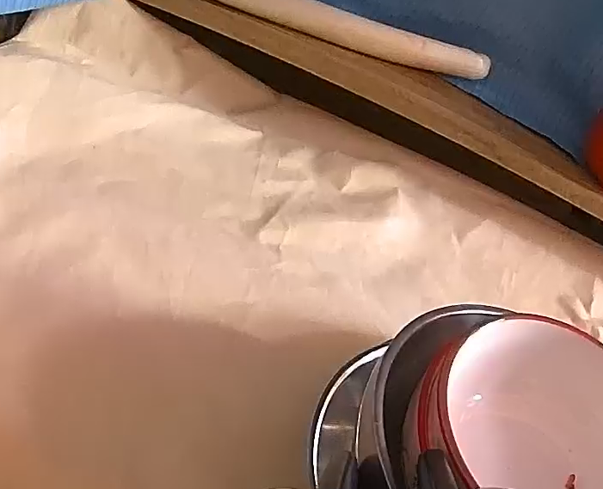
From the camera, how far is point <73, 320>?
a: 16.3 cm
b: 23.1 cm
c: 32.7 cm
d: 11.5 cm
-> b
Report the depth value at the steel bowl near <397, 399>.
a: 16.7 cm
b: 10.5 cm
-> a
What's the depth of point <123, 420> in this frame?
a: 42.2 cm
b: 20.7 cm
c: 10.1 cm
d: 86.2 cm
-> b
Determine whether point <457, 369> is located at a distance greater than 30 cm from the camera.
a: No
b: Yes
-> a
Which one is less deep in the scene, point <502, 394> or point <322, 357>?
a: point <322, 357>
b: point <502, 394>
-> b
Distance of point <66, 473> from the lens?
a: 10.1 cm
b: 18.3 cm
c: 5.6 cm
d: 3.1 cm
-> b
